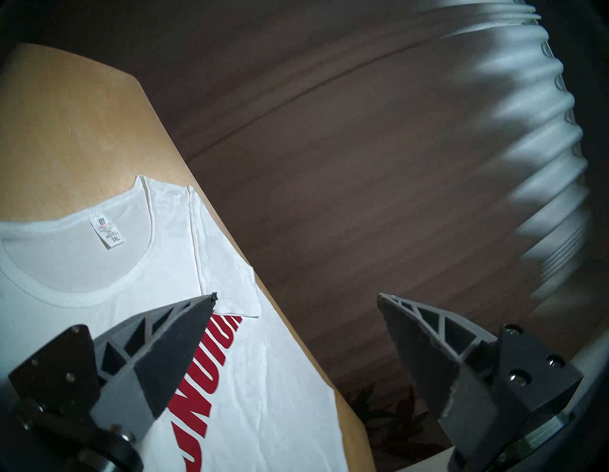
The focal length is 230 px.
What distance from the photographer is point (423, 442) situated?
38.79 inches

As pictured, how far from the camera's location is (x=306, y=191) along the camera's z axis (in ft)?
3.177

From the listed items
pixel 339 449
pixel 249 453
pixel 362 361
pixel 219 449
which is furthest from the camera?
pixel 362 361

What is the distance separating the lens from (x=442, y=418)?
61 mm

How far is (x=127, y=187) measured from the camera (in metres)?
0.250

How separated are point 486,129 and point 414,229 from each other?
1.948ft

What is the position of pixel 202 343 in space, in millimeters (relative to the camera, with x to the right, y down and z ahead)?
(-112, 123, 249)

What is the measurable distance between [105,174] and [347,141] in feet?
2.843

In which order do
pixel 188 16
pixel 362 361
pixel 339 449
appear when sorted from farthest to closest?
pixel 362 361 > pixel 188 16 > pixel 339 449

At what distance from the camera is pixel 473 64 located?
0.855m

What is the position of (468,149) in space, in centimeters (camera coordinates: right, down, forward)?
(77.0, -39.2, 96.5)

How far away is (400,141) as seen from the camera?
0.933 m

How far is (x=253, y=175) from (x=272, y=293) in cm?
55.5

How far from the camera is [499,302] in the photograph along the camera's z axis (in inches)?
48.64

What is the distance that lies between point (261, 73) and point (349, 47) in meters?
0.366

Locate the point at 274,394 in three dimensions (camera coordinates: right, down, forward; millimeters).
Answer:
(-40, 244, 330)

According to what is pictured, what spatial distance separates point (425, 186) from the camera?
0.996 m

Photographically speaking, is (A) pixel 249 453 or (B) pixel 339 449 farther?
(B) pixel 339 449

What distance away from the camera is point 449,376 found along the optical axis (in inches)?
2.40

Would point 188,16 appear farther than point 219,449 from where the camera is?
Yes

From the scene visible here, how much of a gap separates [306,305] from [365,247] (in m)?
0.405

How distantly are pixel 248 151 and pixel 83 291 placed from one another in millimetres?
858

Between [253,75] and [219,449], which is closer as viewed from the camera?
[219,449]
